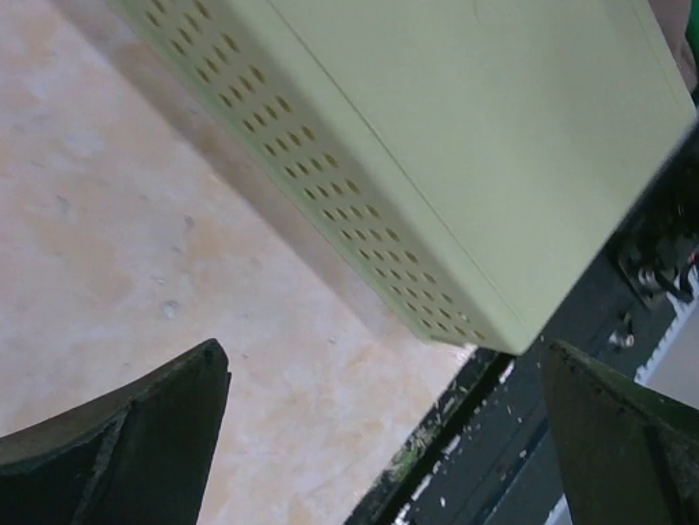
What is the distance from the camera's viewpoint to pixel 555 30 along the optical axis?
0.251 metres

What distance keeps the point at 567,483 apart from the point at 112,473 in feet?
0.326

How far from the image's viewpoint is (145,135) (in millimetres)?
257

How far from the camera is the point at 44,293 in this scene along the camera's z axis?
9.57 inches

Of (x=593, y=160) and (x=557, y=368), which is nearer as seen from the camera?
(x=557, y=368)

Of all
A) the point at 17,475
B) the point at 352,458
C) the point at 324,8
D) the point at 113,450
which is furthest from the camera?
the point at 352,458

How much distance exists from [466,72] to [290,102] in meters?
0.079

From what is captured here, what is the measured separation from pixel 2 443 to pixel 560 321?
14.28 inches

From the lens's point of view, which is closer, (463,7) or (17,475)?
(17,475)

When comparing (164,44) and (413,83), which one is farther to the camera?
(164,44)

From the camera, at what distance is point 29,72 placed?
236 mm

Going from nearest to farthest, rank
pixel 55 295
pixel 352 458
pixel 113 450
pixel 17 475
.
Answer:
pixel 17 475 → pixel 113 450 → pixel 55 295 → pixel 352 458

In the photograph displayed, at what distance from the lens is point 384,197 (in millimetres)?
222

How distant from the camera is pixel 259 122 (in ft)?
0.799

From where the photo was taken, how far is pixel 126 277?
257 mm

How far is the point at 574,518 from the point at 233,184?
0.711 ft

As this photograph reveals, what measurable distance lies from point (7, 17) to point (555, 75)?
24.1 cm

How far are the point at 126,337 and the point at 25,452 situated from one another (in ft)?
0.628

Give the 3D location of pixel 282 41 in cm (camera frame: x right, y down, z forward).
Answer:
(-2.4, -7.9, 19.6)

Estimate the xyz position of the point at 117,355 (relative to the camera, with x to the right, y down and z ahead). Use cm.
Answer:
(-11.0, 4.4, 25.7)

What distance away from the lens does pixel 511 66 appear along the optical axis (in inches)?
9.50

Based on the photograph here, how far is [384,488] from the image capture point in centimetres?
33.1

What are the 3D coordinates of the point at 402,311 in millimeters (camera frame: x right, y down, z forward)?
(31, 29, 311)
